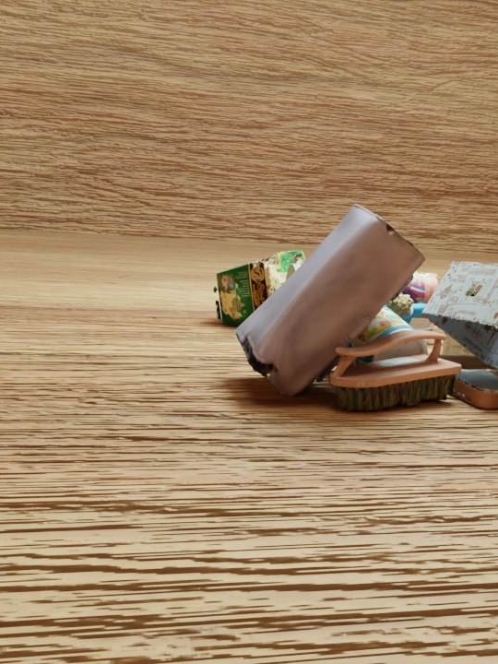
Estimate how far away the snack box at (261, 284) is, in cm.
127.7
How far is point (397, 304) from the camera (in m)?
1.172
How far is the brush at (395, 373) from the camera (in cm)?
85.9
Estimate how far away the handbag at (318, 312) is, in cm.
88.0
